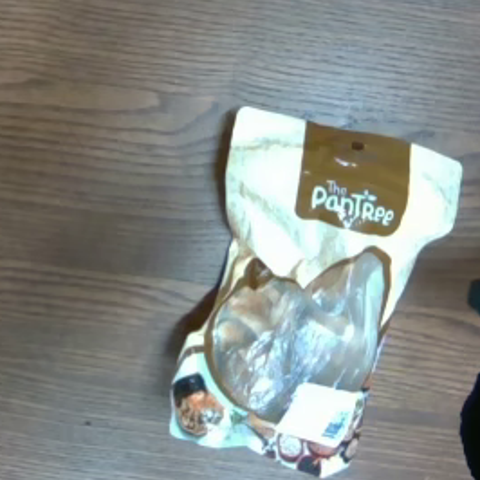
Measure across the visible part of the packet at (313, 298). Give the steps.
Physical size ≈ 21.2 cm
Endpoints: (275, 458), (354, 132)
Apparent size = √((354 − 275)² + (458 − 132)²) = 335 px
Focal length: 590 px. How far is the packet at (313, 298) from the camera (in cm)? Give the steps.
Distance from the camera = focal length × physical size ÷ apparent size = 590 × 21.2 ÷ 335 = 37.3 cm
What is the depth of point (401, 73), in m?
0.396
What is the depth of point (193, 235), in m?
0.396
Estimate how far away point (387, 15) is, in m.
0.395
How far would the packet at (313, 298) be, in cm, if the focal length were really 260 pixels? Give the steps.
Distance from the camera = focal length × physical size ÷ apparent size = 260 × 21.2 ÷ 335 = 16.5 cm
